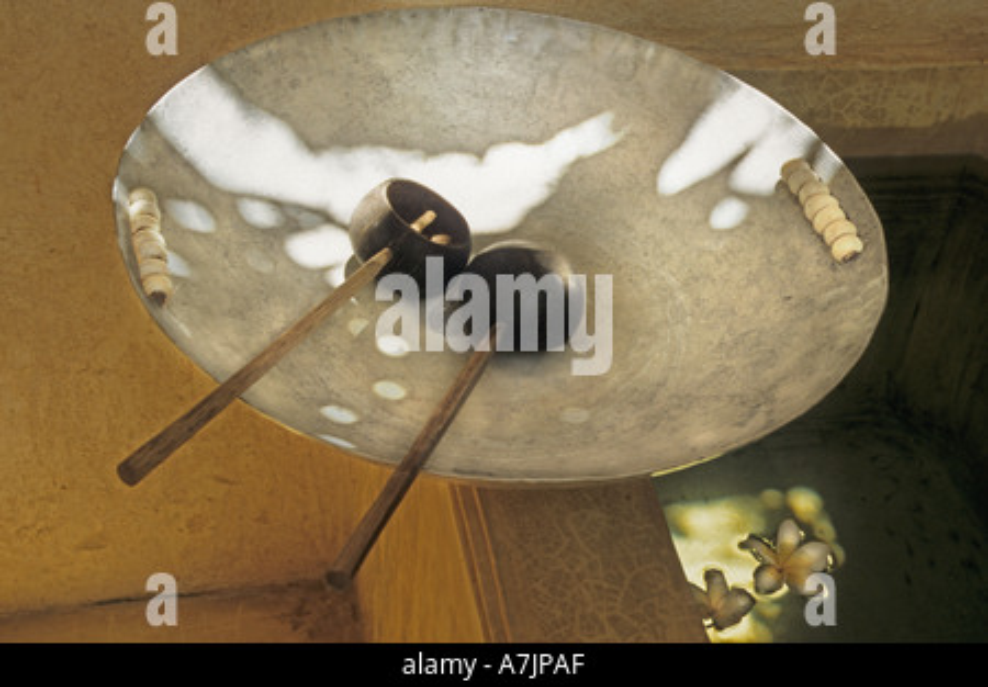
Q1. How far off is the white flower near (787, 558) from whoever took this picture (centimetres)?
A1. It's about 138.5 cm away.

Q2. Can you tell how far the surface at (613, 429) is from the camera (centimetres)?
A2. It's 90.3 cm away.

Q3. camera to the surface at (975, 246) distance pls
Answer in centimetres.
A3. The depth is 140.8 cm.

